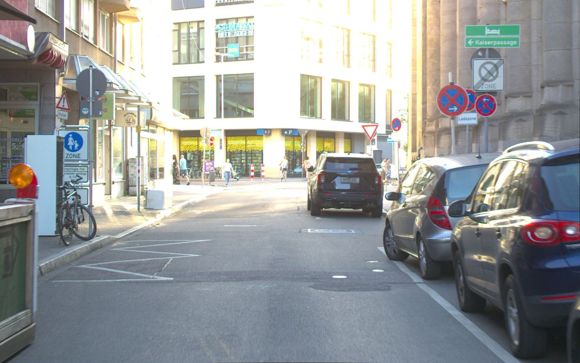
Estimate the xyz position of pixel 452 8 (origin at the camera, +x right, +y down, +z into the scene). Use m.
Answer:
(5.39, -5.49, 33.88)

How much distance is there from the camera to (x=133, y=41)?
132 feet

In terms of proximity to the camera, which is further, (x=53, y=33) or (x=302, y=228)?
(x=53, y=33)

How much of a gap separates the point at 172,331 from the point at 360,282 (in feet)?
13.5

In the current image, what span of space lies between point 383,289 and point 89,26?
2094 centimetres

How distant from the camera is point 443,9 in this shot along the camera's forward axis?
122 feet

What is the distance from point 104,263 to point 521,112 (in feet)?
38.8

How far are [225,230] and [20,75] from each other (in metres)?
8.58

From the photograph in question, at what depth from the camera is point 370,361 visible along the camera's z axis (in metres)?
8.08

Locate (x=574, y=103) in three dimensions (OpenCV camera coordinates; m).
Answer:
(5.58, -1.43, 20.16)

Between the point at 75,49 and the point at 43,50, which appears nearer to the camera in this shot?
the point at 43,50

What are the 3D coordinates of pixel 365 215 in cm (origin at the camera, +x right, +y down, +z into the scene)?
(214, 102, 2848)

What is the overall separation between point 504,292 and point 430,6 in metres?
30.0

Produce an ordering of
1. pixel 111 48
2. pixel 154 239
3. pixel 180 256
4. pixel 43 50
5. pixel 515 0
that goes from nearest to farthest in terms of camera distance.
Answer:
pixel 180 256, pixel 154 239, pixel 43 50, pixel 515 0, pixel 111 48

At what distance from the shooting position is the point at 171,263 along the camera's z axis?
15.6m

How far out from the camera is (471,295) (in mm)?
10579

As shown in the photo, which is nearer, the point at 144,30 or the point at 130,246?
the point at 130,246

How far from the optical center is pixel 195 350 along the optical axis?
8428mm

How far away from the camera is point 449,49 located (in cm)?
3711

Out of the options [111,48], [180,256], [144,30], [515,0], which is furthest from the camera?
[144,30]

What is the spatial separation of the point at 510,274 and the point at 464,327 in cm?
149

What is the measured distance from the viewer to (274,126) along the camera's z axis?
79697 millimetres

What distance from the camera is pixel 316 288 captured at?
1259 cm
